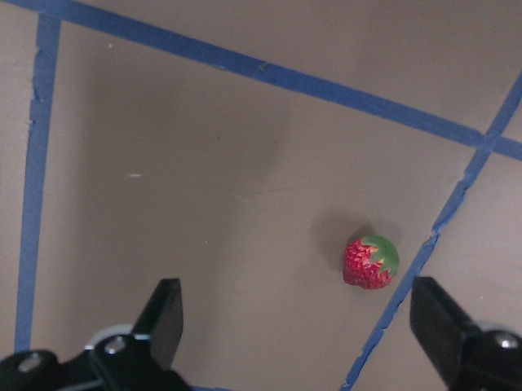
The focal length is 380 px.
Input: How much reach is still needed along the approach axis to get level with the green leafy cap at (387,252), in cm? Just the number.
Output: 6.3
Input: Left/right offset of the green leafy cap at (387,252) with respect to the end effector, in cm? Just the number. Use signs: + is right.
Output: 5.6
